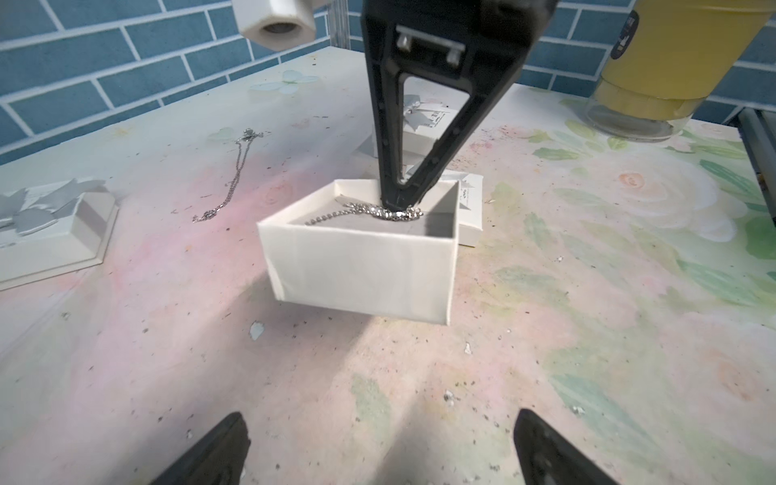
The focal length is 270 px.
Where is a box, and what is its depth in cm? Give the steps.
Location: (366, 269)
Edge pixels: (262, 249), (457, 252)
Apparent size = √((457 − 262)² + (252 − 249)²) = 195 px
True size ≈ 6.5 cm
Depth = focal length × true size / apparent size = 270 × 6.5 / 195 = 9.0 cm
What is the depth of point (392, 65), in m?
0.098
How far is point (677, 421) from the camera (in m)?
0.146
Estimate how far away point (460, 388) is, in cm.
15.5
